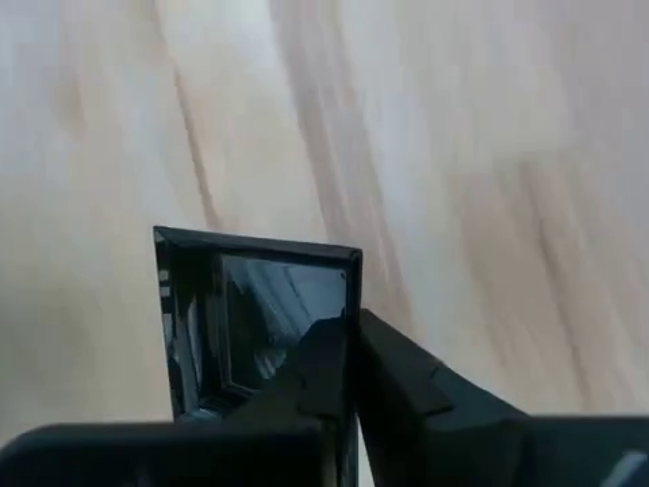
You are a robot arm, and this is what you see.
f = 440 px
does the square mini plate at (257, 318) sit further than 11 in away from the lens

No.

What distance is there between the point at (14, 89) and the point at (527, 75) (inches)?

8.7

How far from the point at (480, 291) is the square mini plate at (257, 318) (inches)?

3.2

